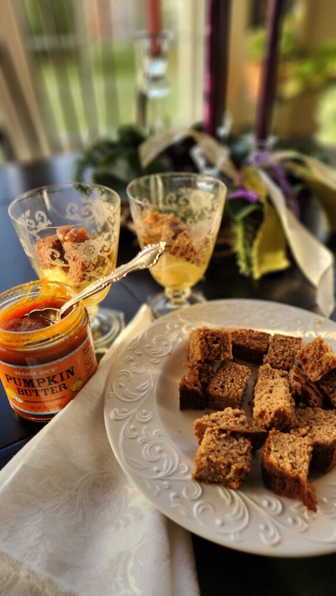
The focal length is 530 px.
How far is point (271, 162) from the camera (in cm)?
59.4
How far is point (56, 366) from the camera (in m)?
0.388
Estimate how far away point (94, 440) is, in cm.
39.3
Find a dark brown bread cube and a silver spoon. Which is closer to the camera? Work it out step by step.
Dark brown bread cube: at (288, 467), depth ≈ 35.0 cm
Silver spoon: at (102, 283), depth ≈ 40.8 cm
Depths: 35.0 < 40.8
Answer: dark brown bread cube
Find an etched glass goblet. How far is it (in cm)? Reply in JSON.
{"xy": [73, 242], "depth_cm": 42.9}
